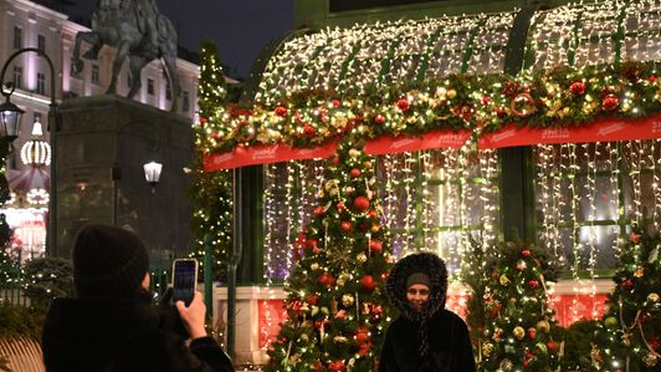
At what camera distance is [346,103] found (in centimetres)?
1577

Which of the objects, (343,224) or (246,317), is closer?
(343,224)

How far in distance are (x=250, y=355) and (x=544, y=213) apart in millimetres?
4853

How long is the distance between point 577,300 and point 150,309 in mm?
11705

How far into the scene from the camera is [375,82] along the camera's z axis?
54.5 feet

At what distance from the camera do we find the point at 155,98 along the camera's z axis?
77.2 metres

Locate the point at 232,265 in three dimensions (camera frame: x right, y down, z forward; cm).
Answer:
(-145, 118, 1664)

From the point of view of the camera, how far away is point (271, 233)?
55.7ft

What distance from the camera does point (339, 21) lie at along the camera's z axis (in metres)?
18.5

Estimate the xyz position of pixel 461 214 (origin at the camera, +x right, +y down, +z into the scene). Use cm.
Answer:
(186, 41, 1585)

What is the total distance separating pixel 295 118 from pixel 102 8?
25.0ft

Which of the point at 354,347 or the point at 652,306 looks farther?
the point at 354,347

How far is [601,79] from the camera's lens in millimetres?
14275

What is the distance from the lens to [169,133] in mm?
23796

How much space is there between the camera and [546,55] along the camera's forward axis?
1576 centimetres

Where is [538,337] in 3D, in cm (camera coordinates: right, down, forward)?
(188, 137, 1003)

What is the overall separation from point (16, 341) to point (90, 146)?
13.4m

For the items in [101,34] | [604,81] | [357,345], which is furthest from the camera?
[101,34]

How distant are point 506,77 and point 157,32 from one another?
34.1 ft

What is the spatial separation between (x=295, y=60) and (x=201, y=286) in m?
3.90

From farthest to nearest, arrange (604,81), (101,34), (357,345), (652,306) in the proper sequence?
1. (101,34)
2. (604,81)
3. (357,345)
4. (652,306)

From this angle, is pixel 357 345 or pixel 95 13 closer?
pixel 357 345

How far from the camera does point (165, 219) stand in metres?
22.8
